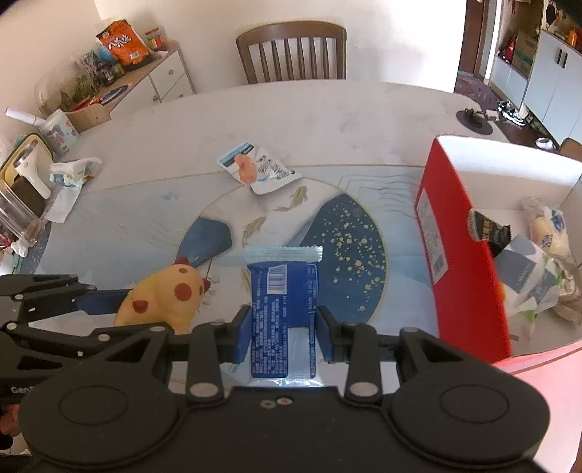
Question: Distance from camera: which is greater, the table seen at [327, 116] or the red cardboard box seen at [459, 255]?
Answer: The table.

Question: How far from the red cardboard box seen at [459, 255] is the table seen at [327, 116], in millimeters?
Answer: 341 mm.

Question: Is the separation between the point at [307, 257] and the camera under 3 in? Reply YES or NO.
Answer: NO.

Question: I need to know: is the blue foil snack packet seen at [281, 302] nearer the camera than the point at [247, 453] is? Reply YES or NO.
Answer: NO.

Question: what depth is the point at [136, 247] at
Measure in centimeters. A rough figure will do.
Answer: 34 cm.

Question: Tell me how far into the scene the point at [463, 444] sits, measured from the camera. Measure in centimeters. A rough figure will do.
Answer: 3 cm.

